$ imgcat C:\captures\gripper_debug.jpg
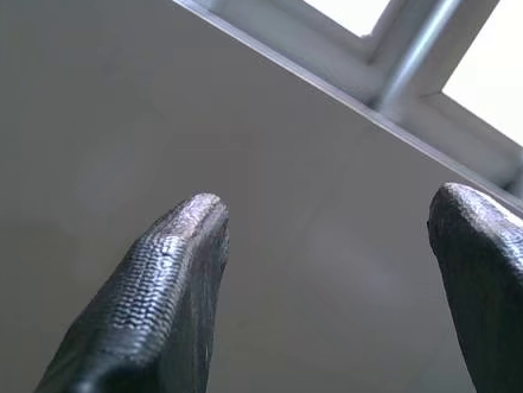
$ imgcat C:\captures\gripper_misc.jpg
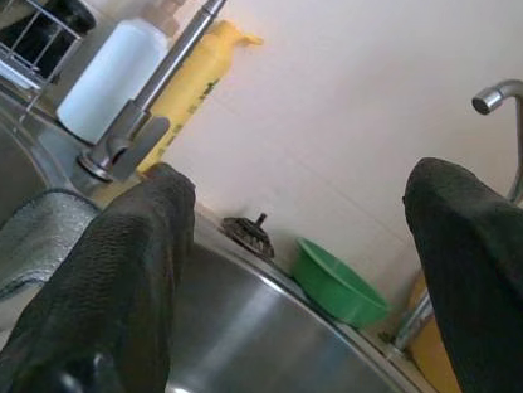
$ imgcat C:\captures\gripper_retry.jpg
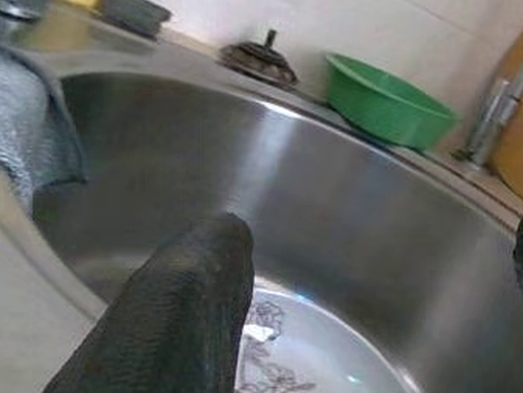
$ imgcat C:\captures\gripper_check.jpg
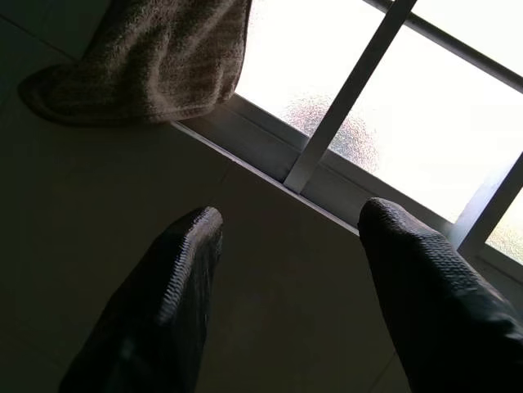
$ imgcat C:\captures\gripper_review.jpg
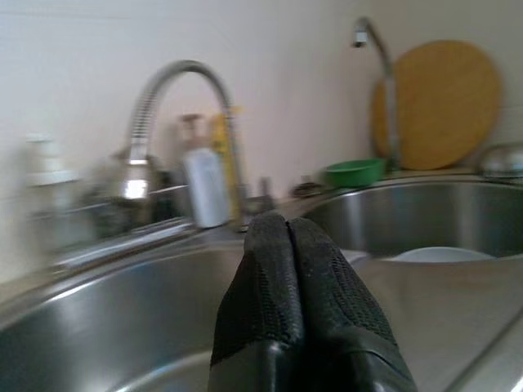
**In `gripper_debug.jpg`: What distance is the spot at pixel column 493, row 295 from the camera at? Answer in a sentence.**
The photo places the spot at pixel column 493, row 295 at a depth of 7.1 cm.

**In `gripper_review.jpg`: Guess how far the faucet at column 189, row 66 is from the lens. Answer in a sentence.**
The distance from the camera to the faucet at column 189, row 66 is 41.1 cm.

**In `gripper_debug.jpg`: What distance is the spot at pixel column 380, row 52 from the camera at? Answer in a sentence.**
The spot at pixel column 380, row 52 has a depth from the camera of 46.4 cm.

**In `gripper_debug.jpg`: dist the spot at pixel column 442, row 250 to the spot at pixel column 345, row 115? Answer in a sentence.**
The spot at pixel column 442, row 250 and the spot at pixel column 345, row 115 are 30.7 cm apart.

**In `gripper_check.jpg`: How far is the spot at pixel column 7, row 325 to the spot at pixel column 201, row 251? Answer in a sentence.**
The segment joining the spot at pixel column 7, row 325 and the spot at pixel column 201, row 251 has a length of 32.6 cm.

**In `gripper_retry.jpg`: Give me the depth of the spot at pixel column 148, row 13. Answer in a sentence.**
The spot at pixel column 148, row 13 appears at a camera distance of 53.0 cm.

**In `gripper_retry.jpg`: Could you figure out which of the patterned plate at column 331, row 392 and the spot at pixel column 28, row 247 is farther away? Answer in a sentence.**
Between the spot at pixel column 28, row 247 and the patterned plate at column 331, row 392, the one that lies farther from the camera is the patterned plate at column 331, row 392.

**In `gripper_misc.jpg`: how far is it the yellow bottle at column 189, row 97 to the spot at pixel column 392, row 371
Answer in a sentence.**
The vector from the yellow bottle at column 189, row 97 to the spot at pixel column 392, row 371 has a length of 37.0 cm.

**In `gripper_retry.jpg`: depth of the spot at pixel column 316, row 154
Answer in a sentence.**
The spot at pixel column 316, row 154 has a depth from the camera of 53.7 cm.

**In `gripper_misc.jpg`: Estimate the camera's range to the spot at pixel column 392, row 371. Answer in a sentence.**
Looking through the camera, the spot at pixel column 392, row 371 is about 57.5 cm away.

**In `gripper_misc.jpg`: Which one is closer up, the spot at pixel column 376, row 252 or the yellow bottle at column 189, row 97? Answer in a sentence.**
From the camera's viewpoint, the closer of the spot at pixel column 376, row 252 and the yellow bottle at column 189, row 97 is the yellow bottle at column 189, row 97.

